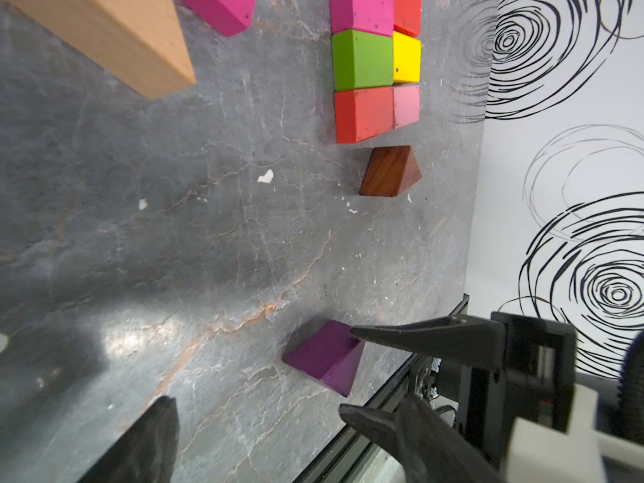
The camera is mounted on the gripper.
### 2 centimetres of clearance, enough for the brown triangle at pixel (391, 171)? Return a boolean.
false

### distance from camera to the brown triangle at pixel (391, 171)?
22.7 centimetres

